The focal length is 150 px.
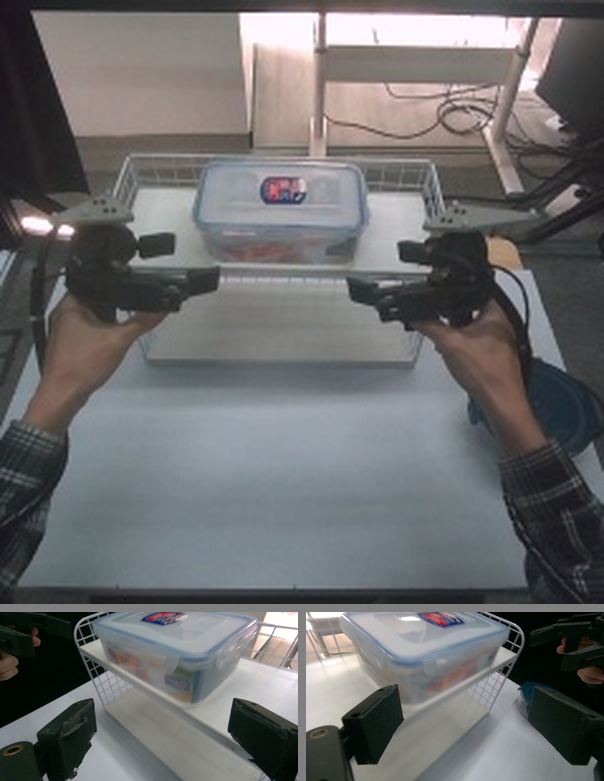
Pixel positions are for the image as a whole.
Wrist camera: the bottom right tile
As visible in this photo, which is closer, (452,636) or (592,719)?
(592,719)

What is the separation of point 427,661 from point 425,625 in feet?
0.23

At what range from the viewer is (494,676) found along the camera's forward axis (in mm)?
613

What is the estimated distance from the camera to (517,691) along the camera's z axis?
0.58 meters

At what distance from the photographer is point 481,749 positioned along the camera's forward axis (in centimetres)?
37.7

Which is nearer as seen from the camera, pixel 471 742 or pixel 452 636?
pixel 452 636

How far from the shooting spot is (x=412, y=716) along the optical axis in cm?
16.5

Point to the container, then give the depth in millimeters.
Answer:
(422, 648), 140 millimeters

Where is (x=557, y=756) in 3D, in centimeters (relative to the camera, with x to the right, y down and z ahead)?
(27.0, 15.9, 40.0)

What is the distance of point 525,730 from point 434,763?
281 mm

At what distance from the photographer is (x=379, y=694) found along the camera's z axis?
82 mm

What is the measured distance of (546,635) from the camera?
0.25 m

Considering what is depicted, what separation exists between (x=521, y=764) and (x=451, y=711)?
0.717ft

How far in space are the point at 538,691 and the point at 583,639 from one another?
0.783 feet

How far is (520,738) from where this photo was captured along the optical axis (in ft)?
1.38

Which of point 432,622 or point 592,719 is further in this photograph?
point 432,622

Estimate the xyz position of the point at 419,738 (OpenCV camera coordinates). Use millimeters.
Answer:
(-81, 95, 349)

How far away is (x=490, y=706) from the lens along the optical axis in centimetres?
45.5
